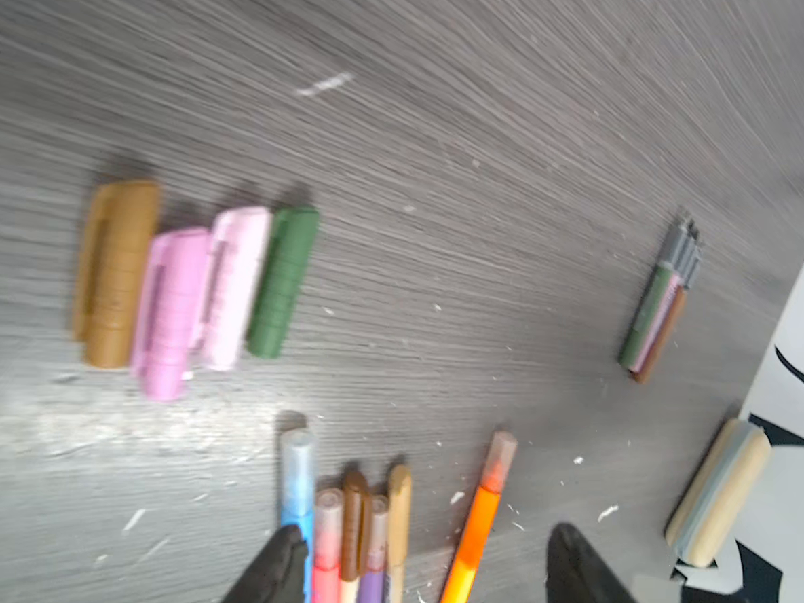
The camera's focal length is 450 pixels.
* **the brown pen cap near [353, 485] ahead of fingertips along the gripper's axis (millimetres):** 103
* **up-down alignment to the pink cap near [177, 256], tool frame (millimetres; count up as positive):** 30
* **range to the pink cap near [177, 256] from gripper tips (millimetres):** 117
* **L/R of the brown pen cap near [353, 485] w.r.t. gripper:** left
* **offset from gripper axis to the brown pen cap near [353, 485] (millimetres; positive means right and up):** [-32, -95]
